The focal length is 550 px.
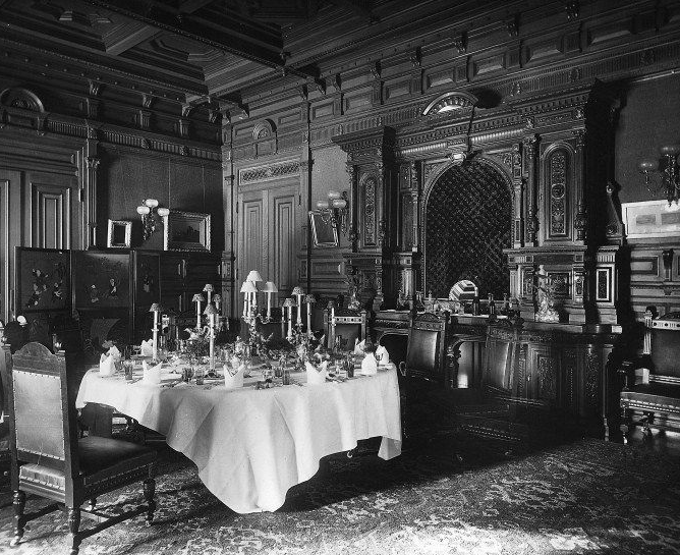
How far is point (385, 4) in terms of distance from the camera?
268 inches

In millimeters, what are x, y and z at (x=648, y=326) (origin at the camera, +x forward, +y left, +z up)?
(5439, -3057, -484)

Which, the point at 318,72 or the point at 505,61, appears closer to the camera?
the point at 505,61

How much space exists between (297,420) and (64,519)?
5.15ft

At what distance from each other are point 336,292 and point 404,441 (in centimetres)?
377

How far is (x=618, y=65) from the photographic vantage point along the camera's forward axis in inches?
230

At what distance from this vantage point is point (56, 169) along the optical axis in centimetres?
800

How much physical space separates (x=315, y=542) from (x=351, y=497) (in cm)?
65

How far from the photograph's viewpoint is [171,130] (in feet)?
31.0

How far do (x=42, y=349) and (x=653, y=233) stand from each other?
18.3ft

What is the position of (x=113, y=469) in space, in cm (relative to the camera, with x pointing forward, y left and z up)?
(303, 124, -105)

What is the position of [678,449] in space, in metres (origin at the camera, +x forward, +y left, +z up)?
(4.81, -2.96, -1.51)

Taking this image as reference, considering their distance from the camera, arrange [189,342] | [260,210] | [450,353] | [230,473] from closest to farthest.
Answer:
[230,473]
[189,342]
[450,353]
[260,210]

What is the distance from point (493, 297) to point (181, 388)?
441 centimetres

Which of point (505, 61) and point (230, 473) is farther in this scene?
point (505, 61)

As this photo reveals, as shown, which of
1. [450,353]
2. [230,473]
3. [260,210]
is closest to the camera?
[230,473]

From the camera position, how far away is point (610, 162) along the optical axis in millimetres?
5998

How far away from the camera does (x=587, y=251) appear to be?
5721 mm

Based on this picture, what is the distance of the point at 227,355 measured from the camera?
4195 mm

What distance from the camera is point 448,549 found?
305cm

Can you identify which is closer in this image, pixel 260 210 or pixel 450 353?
pixel 450 353

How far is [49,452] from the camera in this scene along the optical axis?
2940mm

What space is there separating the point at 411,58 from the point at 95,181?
498 cm
